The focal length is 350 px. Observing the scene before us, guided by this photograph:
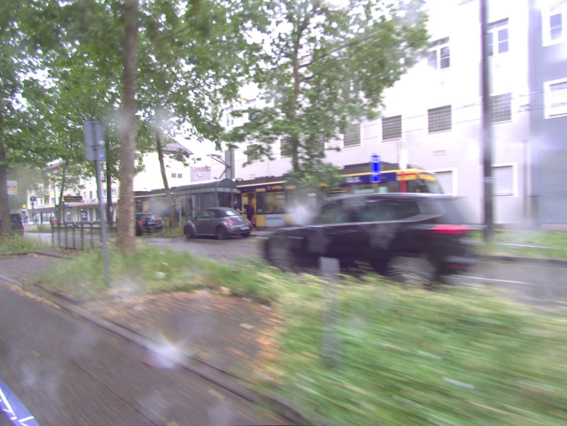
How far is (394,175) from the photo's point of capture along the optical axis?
1519 cm

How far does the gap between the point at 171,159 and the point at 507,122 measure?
62.1 feet

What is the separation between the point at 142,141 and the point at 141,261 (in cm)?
1796

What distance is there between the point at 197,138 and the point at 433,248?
21.2m

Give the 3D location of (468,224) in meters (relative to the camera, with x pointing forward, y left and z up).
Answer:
(5.42, -2.80, -0.16)

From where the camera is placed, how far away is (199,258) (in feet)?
22.5

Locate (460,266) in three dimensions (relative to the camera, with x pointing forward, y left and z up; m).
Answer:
(5.50, -2.73, -0.80)

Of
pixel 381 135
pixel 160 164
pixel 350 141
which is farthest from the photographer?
pixel 160 164

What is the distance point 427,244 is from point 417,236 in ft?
0.63

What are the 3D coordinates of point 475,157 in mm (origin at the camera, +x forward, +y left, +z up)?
(20250, -10878, 3041)

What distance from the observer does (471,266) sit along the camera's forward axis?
5383mm

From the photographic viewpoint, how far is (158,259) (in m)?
6.93

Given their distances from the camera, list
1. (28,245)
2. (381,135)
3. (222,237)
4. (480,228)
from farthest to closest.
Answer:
1. (381,135)
2. (222,237)
3. (28,245)
4. (480,228)

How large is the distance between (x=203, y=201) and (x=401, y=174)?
429 inches

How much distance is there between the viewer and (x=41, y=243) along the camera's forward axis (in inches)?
525

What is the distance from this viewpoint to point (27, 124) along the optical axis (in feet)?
68.2

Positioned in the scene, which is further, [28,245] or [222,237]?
[222,237]

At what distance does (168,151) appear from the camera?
19575mm

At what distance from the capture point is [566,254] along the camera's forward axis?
8.59 metres

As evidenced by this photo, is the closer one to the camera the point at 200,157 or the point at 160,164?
the point at 200,157

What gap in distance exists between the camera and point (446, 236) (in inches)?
219

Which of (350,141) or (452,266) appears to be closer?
(452,266)

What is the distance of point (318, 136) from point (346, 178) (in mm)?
2110
